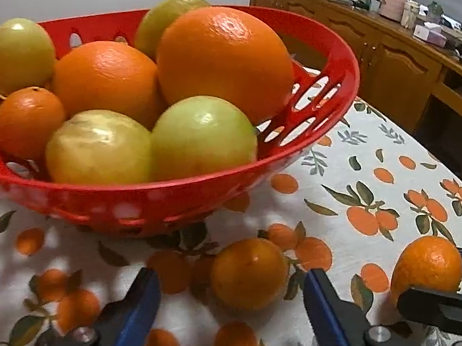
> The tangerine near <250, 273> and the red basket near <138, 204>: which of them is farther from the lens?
the tangerine
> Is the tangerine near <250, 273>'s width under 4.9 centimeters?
Yep
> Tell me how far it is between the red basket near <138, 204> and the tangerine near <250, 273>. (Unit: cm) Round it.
The distance is about 6 centimeters.
